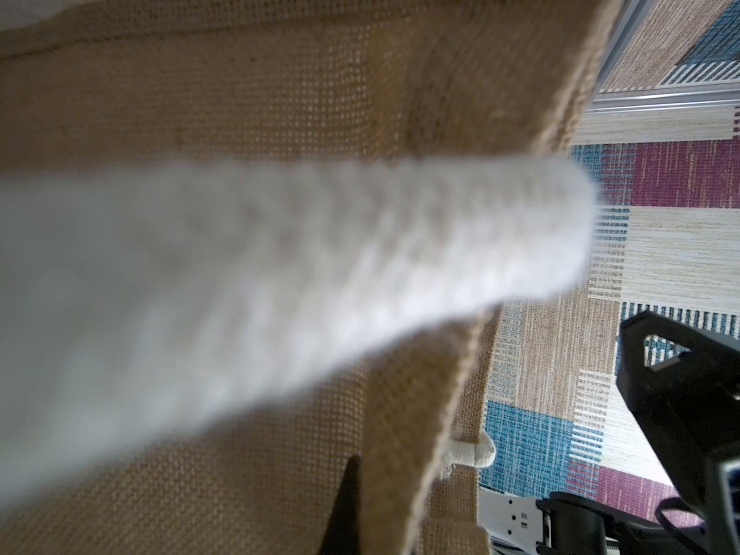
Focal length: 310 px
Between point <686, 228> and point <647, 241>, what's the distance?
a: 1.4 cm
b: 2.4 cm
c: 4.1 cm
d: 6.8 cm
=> d
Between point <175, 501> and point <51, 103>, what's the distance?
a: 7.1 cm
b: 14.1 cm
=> b
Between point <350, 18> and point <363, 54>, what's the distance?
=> 1.0 cm
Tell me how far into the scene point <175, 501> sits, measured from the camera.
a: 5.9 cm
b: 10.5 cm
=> b
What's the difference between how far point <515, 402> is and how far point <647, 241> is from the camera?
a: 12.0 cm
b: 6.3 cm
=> a
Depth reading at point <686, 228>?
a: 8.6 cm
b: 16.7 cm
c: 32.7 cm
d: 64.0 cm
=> d
